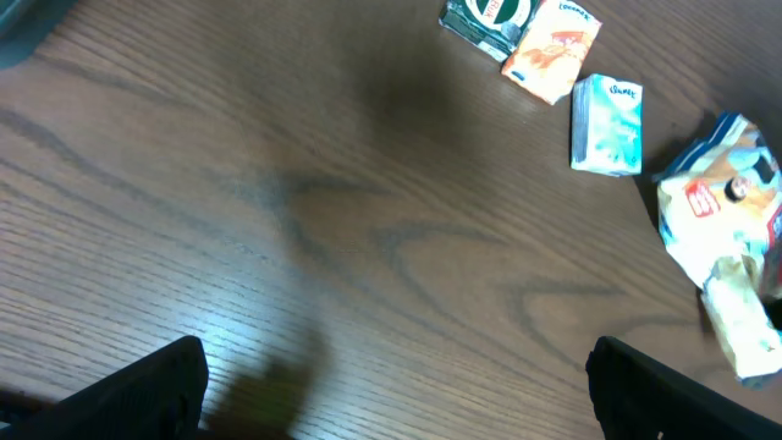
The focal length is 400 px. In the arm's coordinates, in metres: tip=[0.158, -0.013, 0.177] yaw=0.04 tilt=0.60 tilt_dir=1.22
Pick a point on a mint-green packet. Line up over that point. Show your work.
Mint-green packet: pixel (490, 22)
Spot straight below the gripper: (325, 293)
Offset right in the image ≈ 0.113 m
Offset up in the image ≈ 0.197 m
Image right, in the arm's axes = (cos(yaw), sin(yaw)) = (cos(0.04), sin(0.04)) = (0.999, 0.040)
Image up, in the arm's axes = (-sin(yaw), cos(yaw)) = (-0.040, 0.999)
Move = offset right × image right + offset up × image up = 0.113 × (0.999, 0.040) + 0.197 × (-0.040, 0.999) = (0.105, 0.201) m
Goal = tip + move = (0.158, -0.013) + (0.105, 0.201) = (0.263, 0.188) m
Distance to move = √(0.105² + 0.201²) = 0.227 m
Already lined up (within 0.02 m)? 0.227 ≥ 0.02, so no
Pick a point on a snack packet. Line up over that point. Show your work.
Snack packet: pixel (721, 185)
Spot straight below the gripper: (325, 293)
Offset right in the image ≈ 0.319 m
Offset up in the image ≈ 0.085 m
Image right, in the arm's axes = (cos(yaw), sin(yaw)) = (cos(0.04), sin(0.04)) = (0.999, 0.040)
Image up, in the arm's axes = (-sin(yaw), cos(yaw)) = (-0.040, 0.999)
Move = offset right × image right + offset up × image up = 0.319 × (0.999, 0.040) + 0.085 × (-0.040, 0.999) = (0.315, 0.098) m
Goal = tip + move = (0.158, -0.013) + (0.315, 0.098) = (0.473, 0.085) m
Distance to move = √(0.315² + 0.098²) = 0.330 m
Already lined up (within 0.02 m)? 0.330 ≥ 0.02, so no
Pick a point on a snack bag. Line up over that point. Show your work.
Snack bag: pixel (544, 62)
Spot straight below the gripper: (325, 293)
Offset right in the image ≈ 0.159 m
Offset up in the image ≈ 0.173 m
Image right, in the arm's axes = (cos(yaw), sin(yaw)) = (cos(0.04), sin(0.04)) = (0.999, 0.040)
Image up, in the arm's axes = (-sin(yaw), cos(yaw)) = (-0.040, 0.999)
Move = offset right × image right + offset up × image up = 0.159 × (0.999, 0.040) + 0.173 × (-0.040, 0.999) = (0.152, 0.179) m
Goal = tip + move = (0.158, -0.013) + (0.152, 0.179) = (0.310, 0.166) m
Distance to move = √(0.152² + 0.179²) = 0.235 m
Already lined up (within 0.02 m)? 0.235 ≥ 0.02, so no
